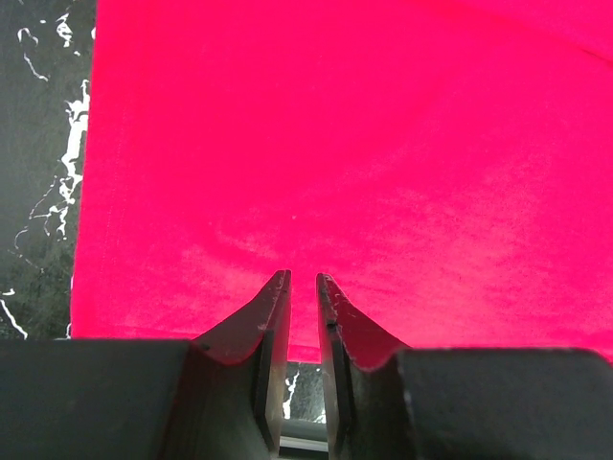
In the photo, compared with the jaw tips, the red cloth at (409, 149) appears higher.
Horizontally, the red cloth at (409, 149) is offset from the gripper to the right.
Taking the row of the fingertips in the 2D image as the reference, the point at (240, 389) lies below it.
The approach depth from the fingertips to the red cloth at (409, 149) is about 98 mm.
